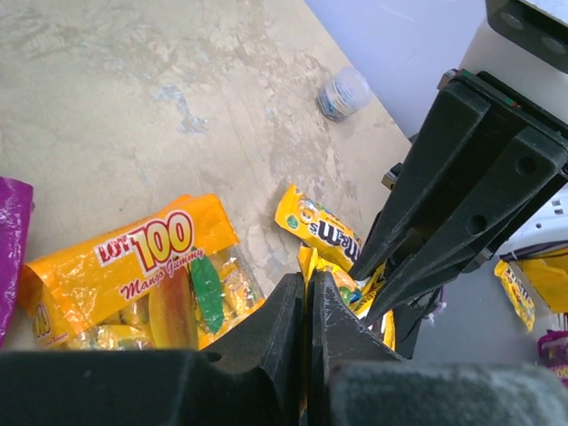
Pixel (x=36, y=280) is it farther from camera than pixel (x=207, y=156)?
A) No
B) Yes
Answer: A) No
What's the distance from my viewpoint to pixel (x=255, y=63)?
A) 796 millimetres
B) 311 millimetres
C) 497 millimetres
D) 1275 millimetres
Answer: C) 497 millimetres
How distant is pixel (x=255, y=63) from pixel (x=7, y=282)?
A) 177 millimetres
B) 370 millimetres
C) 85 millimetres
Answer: B) 370 millimetres
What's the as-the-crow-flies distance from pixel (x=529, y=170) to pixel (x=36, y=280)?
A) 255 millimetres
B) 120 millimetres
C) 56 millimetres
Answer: A) 255 millimetres
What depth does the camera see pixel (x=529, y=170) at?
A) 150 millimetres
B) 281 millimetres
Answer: A) 150 millimetres
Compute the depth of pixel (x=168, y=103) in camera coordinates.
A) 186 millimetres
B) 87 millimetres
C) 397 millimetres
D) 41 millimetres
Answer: C) 397 millimetres
